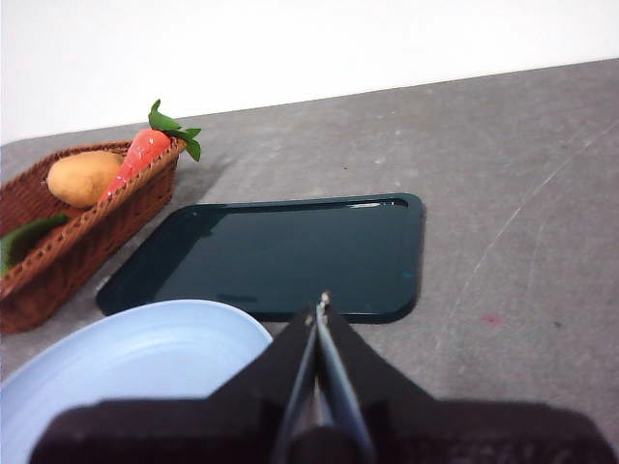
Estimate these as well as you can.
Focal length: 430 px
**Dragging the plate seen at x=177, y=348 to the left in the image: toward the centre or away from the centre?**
away from the centre

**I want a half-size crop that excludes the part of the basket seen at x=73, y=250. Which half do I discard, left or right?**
left

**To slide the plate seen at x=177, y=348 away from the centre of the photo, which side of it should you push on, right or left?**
right

